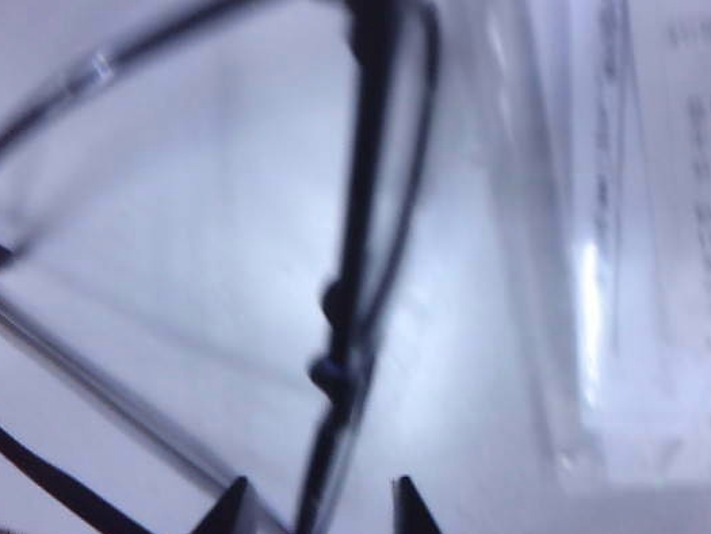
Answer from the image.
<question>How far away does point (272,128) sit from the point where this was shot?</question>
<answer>14.0 centimeters</answer>
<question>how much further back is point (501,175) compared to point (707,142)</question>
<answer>2.2 centimeters</answer>
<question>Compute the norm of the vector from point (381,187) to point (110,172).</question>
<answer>7.0 centimeters</answer>
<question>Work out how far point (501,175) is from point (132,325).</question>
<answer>11.4 centimeters</answer>
